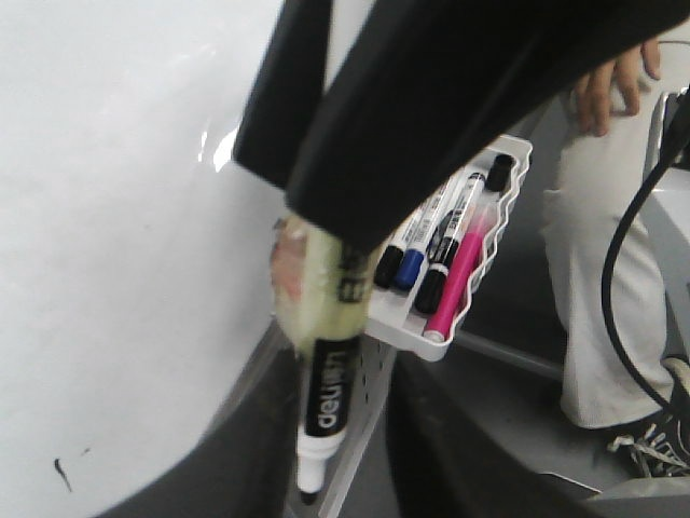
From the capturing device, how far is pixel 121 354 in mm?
172

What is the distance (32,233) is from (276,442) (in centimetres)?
11.4

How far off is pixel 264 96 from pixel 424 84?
4.4 centimetres

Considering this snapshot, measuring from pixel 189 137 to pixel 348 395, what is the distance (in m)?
0.120

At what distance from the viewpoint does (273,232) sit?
21.4cm

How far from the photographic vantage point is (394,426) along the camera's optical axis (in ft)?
0.339

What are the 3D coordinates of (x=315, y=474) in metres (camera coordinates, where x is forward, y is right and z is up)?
(0.138, -0.008, -0.061)

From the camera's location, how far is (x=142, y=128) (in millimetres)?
188

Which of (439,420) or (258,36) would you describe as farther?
(258,36)

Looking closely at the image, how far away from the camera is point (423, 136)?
7.7cm

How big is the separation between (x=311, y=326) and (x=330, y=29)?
0.198 ft

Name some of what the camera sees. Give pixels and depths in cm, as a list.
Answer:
- white tray (514, 162): 51.5 cm

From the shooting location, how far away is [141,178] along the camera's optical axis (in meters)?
0.185

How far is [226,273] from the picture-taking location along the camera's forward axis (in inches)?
7.82

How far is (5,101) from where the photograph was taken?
0.536 ft

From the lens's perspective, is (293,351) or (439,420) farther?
(293,351)

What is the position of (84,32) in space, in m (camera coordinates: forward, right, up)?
(0.181, -0.088, 0.069)

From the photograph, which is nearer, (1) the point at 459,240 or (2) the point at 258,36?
(2) the point at 258,36
